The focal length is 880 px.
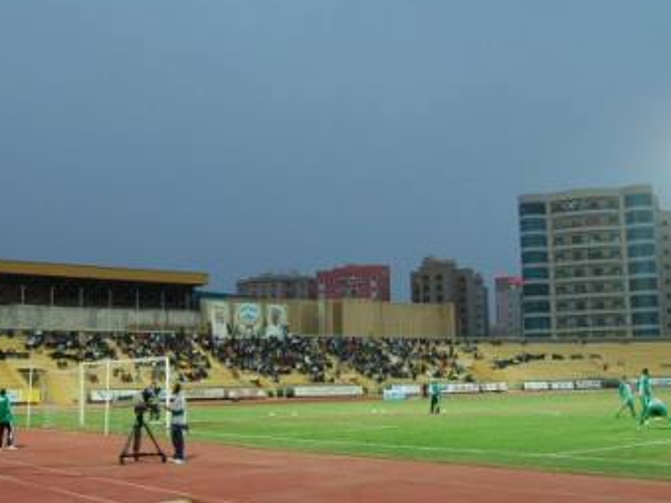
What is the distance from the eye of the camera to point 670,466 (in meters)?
19.7

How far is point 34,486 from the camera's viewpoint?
18.8m

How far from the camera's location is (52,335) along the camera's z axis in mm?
78288

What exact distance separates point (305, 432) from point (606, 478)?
58.0 feet

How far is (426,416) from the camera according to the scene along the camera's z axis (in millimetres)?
43469

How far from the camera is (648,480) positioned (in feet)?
58.3

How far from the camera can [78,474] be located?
69.9 ft

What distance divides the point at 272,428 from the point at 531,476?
19809 mm

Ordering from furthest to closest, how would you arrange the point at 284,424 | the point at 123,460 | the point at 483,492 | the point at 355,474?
the point at 284,424
the point at 123,460
the point at 355,474
the point at 483,492

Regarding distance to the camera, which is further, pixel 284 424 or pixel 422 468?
pixel 284 424

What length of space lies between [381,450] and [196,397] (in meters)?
47.5

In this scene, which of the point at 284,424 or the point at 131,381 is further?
the point at 131,381

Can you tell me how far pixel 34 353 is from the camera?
7326cm

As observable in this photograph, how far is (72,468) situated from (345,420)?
2048 cm

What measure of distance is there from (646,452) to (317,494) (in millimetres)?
10113

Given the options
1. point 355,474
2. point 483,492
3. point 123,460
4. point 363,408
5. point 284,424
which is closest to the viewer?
point 483,492

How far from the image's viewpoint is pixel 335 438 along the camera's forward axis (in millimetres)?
31088

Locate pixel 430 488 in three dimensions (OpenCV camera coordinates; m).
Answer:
(1.88, 4.71, 17.50)

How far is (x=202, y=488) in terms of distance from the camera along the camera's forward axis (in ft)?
59.5

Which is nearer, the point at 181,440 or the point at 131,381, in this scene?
the point at 181,440

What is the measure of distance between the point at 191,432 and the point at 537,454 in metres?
16.7

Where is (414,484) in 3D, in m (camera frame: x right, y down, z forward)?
(1.63, 4.81, 18.17)

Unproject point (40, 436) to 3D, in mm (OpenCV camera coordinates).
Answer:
(-12244, 7691, 36159)
